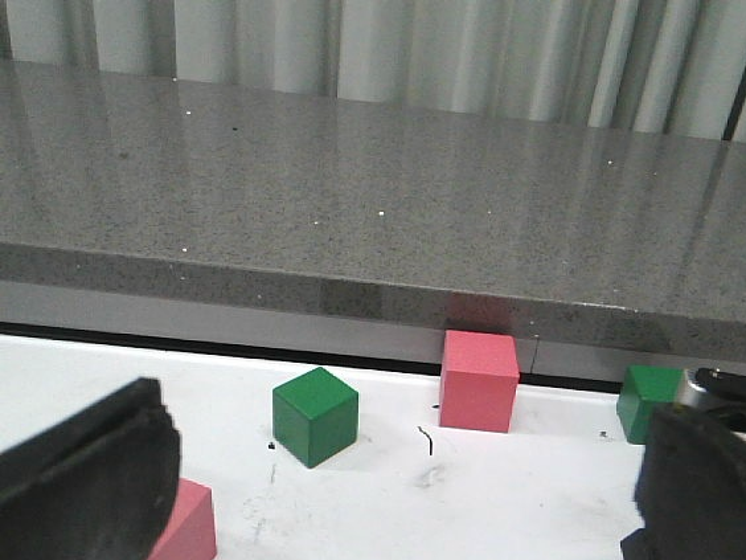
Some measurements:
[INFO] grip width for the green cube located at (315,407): 7cm
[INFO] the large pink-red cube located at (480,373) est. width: 6cm
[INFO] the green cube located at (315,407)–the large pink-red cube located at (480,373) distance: 13cm
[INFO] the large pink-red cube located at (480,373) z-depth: 52cm
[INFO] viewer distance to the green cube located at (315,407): 48cm
